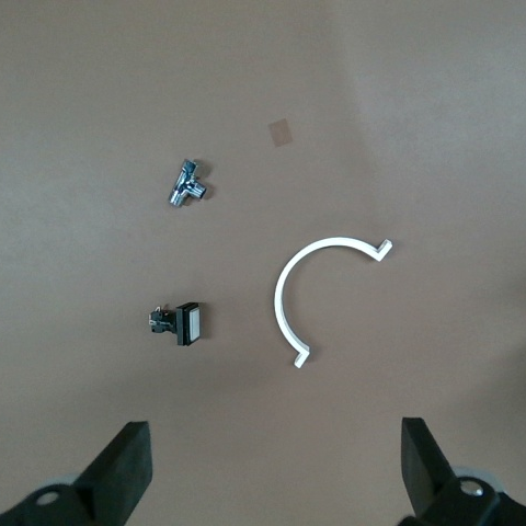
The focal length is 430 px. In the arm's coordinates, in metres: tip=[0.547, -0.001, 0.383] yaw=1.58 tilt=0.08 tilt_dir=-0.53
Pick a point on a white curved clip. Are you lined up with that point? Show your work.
White curved clip: at (378, 252)
Where the gripper would land: (310, 268)
Offset right in the image ≈ 0.084 m
Offset up in the image ≈ 0.021 m
Image right, in the arm's axes = (cos(yaw), sin(yaw)) = (cos(1.58), sin(1.58)) = (-0.009, 1.000)
Image up, in the arm's axes = (-sin(yaw), cos(yaw)) = (-1.000, -0.009)
Move = offset right × image right + offset up × image up = 0.084 × (-0.009, 1.000) + 0.021 × (-1.000, -0.009) = (-0.022, 0.084) m
Target = tip + move = (0.547, -0.001) + (-0.022, 0.084) = (0.525, 0.083) m
Distance to move = √((-0.022)² + 0.084²) = 0.087 m
Lined up (within 0.02 m)? 0.087 ≥ 0.02, so no
